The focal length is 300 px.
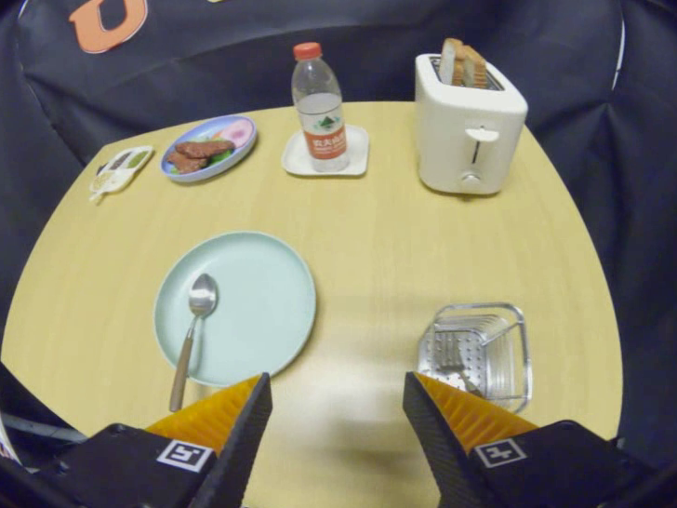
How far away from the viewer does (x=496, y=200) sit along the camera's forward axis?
389mm

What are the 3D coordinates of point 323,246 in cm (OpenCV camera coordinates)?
(-1.9, -1.1, 38.0)

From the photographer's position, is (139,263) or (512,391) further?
(139,263)

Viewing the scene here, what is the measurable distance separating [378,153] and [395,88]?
319mm

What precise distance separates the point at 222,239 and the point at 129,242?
21.6 centimetres

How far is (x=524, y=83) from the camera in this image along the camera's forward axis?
1.726 ft

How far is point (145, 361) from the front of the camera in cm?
30.1

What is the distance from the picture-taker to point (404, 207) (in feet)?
1.32

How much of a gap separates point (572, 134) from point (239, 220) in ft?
2.95

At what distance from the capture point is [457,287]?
0.32 metres

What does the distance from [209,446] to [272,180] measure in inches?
17.74

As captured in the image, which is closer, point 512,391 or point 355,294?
point 512,391

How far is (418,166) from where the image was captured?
44.6 centimetres

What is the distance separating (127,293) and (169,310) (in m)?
0.11

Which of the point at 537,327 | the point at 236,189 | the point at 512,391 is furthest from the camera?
the point at 236,189

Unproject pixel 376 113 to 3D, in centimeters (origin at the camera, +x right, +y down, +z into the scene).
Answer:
(7.7, -32.9, 54.9)

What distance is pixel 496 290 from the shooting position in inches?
12.34

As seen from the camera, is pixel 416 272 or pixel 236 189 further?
pixel 236 189

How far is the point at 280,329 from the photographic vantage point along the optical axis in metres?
0.31

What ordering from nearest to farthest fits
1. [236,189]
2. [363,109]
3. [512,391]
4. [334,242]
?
[512,391] → [334,242] → [236,189] → [363,109]

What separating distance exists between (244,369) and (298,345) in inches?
2.82

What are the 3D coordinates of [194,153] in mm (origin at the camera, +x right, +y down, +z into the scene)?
(-269, -213, 485)

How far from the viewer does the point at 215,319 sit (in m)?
0.33
